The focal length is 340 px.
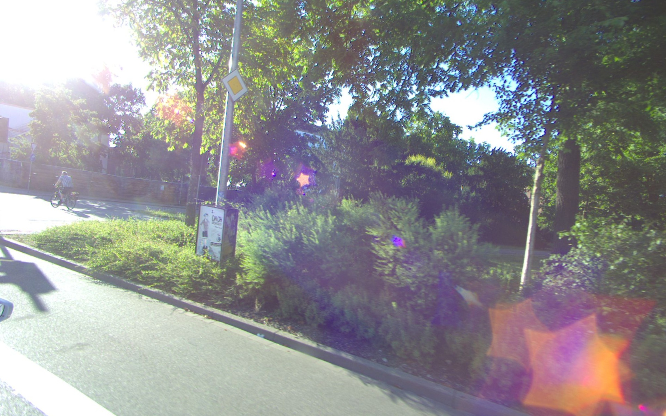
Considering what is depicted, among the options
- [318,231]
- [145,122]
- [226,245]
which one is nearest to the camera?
[318,231]

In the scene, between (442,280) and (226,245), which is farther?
(226,245)

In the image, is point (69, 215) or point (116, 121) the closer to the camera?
point (69, 215)

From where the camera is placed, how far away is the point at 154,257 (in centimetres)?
605

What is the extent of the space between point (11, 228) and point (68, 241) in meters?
4.44

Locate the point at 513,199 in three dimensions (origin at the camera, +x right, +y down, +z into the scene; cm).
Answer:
(1817, -174, 3477)

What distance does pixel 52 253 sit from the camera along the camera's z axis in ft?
21.9

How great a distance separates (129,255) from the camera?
6034 mm

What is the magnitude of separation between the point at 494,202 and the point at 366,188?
21.4m

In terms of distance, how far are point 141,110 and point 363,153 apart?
4412 centimetres

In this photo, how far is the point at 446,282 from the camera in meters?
3.53

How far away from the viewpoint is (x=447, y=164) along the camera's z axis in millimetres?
35923

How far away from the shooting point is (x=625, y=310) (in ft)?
12.5

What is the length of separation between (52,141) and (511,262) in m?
36.2

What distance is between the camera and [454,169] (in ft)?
122

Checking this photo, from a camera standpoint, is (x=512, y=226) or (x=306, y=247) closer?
(x=306, y=247)

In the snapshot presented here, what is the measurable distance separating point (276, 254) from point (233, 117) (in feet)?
9.08

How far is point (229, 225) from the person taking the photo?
595 cm

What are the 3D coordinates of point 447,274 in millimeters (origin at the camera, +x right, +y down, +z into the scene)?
(1236, 600, 3727)

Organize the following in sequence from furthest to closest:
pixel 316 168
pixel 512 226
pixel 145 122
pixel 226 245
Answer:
1. pixel 145 122
2. pixel 512 226
3. pixel 316 168
4. pixel 226 245

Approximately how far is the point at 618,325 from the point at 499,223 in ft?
108

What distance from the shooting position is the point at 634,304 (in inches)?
162

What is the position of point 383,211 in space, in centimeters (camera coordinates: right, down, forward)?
(90, -10, 632)
